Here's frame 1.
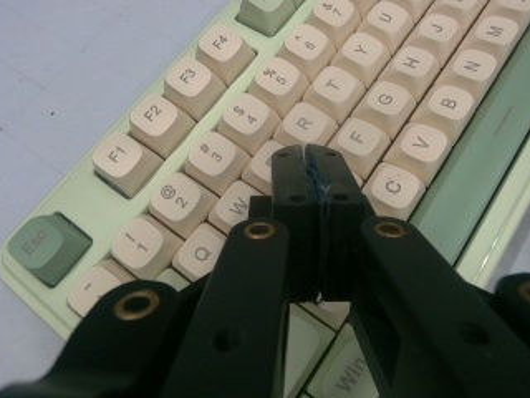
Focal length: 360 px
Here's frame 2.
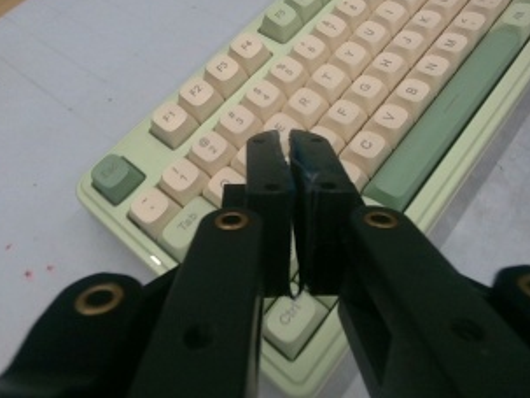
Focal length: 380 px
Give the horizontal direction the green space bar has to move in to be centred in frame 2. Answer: left
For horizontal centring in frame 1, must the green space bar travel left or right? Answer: left
